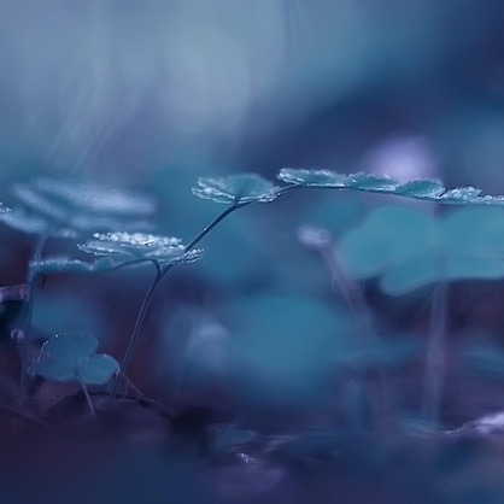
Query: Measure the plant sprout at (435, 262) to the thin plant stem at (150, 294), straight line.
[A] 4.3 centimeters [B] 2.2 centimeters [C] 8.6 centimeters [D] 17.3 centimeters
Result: A
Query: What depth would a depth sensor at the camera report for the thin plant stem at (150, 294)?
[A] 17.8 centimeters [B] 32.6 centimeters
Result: A
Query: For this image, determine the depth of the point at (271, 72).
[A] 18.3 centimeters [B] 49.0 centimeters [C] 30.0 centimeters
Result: A
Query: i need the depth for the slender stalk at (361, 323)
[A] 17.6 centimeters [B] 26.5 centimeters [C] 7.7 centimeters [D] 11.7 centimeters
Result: A
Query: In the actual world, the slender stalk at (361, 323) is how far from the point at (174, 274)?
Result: 2.9 centimeters
